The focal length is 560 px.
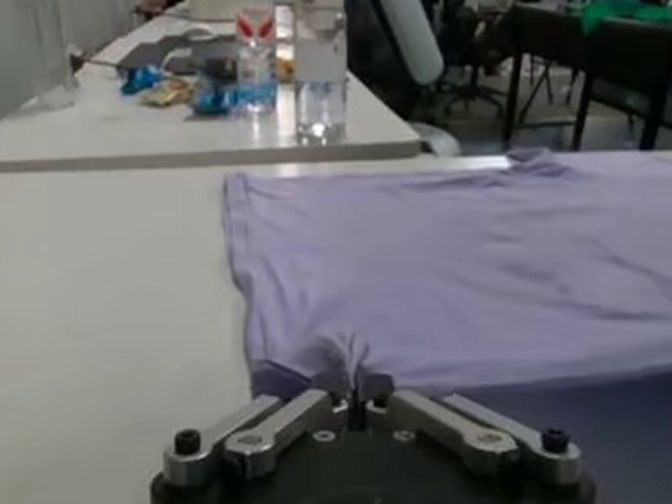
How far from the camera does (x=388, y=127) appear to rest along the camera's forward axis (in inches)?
30.08

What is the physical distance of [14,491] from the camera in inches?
9.61

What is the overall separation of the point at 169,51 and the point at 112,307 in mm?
1097

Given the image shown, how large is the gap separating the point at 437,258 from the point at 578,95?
4126 mm

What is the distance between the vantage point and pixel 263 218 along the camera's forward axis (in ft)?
1.595

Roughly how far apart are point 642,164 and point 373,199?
32.7 centimetres

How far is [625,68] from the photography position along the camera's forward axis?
7.490 ft

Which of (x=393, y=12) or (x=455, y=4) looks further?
(x=455, y=4)

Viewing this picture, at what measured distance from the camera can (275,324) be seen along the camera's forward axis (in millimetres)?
332

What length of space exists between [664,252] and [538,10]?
270.4 cm

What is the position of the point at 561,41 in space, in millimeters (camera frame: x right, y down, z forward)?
(1059, -989, 2622)

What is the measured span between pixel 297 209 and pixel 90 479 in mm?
300

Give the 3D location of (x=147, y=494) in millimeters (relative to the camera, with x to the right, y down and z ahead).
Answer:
(-84, 108, 245)

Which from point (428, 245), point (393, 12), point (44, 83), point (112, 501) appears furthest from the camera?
point (393, 12)

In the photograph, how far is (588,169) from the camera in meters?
0.604

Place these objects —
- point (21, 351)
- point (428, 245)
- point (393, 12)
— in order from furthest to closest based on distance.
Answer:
point (393, 12), point (428, 245), point (21, 351)

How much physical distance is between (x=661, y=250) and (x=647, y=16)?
2.362 meters

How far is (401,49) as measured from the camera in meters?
2.242

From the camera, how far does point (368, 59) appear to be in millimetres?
2812

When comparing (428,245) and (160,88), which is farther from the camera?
(160,88)

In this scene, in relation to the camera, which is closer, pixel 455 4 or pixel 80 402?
pixel 80 402

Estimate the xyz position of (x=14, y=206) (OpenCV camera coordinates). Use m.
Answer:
(-0.306, -0.043, 0.515)

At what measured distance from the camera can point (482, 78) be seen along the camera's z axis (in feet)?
14.178
